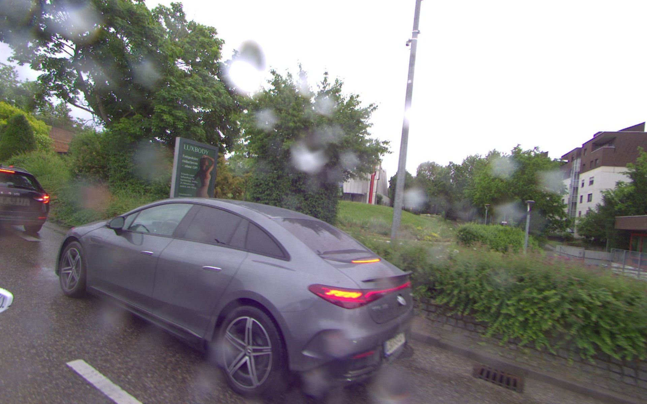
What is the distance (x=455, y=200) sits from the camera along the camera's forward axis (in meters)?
77.7

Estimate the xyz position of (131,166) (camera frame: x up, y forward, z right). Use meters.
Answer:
(1.54, 11.88, -6.92)

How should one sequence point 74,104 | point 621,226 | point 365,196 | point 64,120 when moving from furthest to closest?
point 64,120, point 365,196, point 621,226, point 74,104

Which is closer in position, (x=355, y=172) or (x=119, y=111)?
(x=355, y=172)

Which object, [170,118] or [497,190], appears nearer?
[170,118]

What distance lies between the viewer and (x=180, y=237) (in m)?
3.37

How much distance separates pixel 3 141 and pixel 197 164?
21.6 metres

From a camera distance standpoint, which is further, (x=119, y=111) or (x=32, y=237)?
(x=119, y=111)

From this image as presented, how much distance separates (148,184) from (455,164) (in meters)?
73.1

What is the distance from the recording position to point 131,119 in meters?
12.4

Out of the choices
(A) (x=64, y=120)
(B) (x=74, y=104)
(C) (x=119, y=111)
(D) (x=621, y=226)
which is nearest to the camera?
(C) (x=119, y=111)

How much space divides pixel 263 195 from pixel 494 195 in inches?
1525

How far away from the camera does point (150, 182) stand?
12.5 m

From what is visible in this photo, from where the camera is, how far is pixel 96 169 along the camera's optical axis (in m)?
12.9

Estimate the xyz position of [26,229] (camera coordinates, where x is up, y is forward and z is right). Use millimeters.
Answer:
(-390, 7462, -6706)

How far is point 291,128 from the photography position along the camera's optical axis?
25.2ft

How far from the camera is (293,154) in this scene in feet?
28.0

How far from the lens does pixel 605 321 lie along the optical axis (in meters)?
4.09

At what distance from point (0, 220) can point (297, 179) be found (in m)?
6.36

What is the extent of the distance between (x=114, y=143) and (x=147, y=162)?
153 centimetres

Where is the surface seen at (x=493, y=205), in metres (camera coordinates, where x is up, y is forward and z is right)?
(0.71, 42.47, 21.52)

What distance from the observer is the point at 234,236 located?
3221mm

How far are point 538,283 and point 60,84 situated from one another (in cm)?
1991
